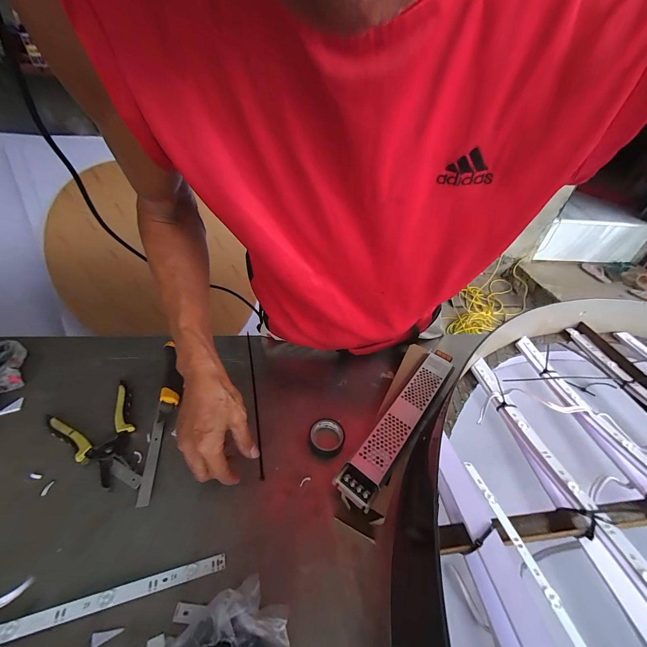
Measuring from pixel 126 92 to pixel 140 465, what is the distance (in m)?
0.41

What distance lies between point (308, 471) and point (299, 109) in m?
0.40

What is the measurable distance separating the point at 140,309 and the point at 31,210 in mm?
591

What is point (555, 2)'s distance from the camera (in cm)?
12.9

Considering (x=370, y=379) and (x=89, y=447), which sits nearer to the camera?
(x=89, y=447)

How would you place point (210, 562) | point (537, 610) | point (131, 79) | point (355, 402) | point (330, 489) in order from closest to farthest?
point (131, 79) → point (537, 610) → point (210, 562) → point (330, 489) → point (355, 402)

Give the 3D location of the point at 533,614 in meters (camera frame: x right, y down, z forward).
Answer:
(0.166, 0.230, 0.229)

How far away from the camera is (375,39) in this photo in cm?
13.3

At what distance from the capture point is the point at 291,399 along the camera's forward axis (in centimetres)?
47.8

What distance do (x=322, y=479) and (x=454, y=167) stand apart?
1.266 ft

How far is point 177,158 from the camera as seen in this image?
210mm

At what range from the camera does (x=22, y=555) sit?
1.034 feet

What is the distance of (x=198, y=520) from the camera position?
355 mm

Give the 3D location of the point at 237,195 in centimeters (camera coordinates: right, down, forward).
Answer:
(-6.8, -10.1, 22.9)

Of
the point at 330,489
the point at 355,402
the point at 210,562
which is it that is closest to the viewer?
the point at 210,562

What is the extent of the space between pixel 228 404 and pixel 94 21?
316 millimetres

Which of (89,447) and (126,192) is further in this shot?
(126,192)

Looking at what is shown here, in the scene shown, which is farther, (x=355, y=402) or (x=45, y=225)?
(x=45, y=225)

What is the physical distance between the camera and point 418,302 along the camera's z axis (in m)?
0.34

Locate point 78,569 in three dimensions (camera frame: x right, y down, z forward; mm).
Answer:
(-264, 266, 313)

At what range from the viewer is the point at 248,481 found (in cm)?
39.2

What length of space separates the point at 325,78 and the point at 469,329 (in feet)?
6.39

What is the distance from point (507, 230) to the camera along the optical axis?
22.8cm
